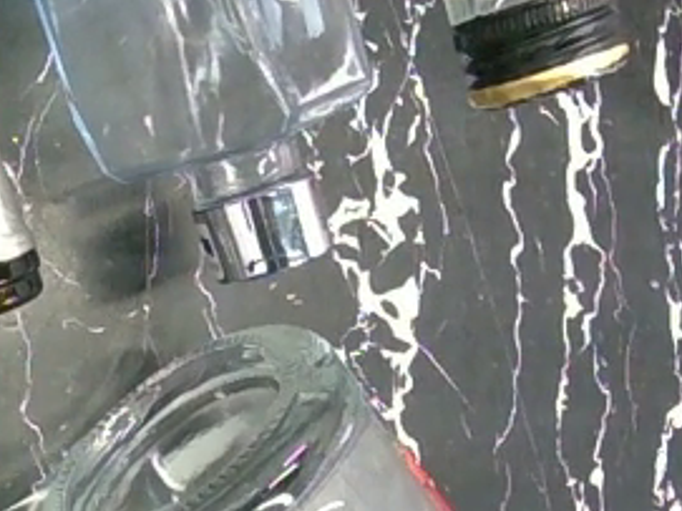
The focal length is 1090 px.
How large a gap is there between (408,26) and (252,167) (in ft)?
0.449

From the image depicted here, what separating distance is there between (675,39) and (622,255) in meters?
0.096

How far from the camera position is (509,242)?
42.8 centimetres

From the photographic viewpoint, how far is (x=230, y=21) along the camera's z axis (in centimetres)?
26.2

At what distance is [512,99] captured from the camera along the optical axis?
21.0 centimetres

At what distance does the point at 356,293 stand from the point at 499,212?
0.075m

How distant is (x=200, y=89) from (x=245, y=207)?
0.033m

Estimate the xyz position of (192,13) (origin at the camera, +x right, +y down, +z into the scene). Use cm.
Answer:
(-3.6, -5.7, 26.5)

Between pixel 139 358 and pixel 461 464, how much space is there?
14.0 cm

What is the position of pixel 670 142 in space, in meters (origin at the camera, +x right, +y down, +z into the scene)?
(0.131, -0.044, 0.495)

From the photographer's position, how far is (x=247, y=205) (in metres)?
0.285

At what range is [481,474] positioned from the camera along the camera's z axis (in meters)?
0.411

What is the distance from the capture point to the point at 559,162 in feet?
1.473

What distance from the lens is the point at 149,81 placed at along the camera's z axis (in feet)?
0.908

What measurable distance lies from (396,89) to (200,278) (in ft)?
0.345

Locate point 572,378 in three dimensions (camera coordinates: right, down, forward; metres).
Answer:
(0.087, 0.049, 0.446)

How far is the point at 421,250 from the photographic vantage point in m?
0.399

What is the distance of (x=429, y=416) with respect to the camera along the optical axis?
0.395 m
